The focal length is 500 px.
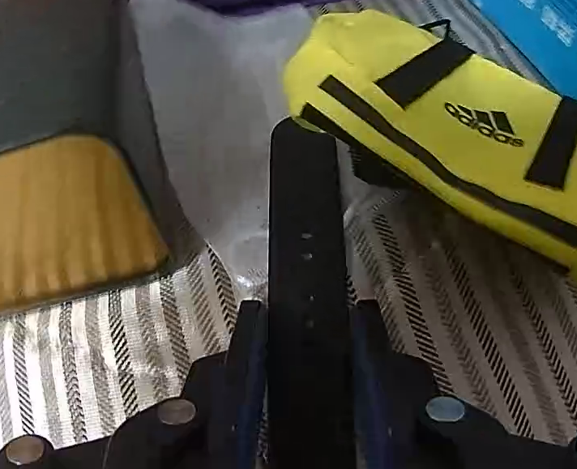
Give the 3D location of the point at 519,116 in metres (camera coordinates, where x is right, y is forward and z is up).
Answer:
(0.067, 0.132, 0.034)

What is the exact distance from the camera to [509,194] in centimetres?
10.6

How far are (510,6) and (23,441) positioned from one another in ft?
0.679

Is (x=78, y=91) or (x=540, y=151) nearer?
(x=78, y=91)

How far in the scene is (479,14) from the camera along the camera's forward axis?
0.639 ft

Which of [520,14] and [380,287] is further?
[520,14]

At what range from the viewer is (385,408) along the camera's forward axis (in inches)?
3.28

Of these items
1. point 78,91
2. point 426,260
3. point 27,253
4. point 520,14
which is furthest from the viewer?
point 520,14

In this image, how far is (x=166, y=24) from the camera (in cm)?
14.3

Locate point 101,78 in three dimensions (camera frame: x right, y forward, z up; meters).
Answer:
(-0.041, 0.098, 0.033)

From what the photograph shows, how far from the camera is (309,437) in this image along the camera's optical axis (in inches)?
4.15

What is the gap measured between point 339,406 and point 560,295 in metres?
0.071

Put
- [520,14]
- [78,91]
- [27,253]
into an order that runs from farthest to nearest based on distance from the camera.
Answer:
[520,14] > [27,253] > [78,91]

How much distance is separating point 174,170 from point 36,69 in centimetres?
5.6

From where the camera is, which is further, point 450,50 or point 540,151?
point 450,50

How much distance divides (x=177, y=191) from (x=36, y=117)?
0.191 feet

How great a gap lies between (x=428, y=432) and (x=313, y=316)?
0.048m

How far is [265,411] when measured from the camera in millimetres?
109

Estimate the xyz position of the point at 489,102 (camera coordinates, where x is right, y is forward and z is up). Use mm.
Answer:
(59, 134, 38)

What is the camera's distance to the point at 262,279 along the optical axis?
135 millimetres

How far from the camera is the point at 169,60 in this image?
0.143 metres

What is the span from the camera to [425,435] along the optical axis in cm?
7.6

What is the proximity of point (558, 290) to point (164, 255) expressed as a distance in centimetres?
11.0
